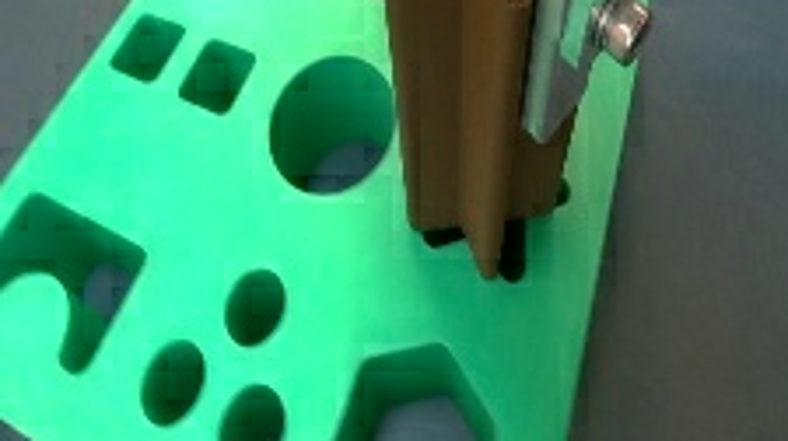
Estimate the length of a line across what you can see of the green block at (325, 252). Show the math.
True size: about 23.2 cm
Edges: (75, 81), (569, 419)
Apparent size = sqrt((569 - 75)^2 + (419 - 81)^2) = 599 px
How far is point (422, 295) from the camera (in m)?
0.193
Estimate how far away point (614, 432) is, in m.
0.217
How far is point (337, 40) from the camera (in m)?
0.245
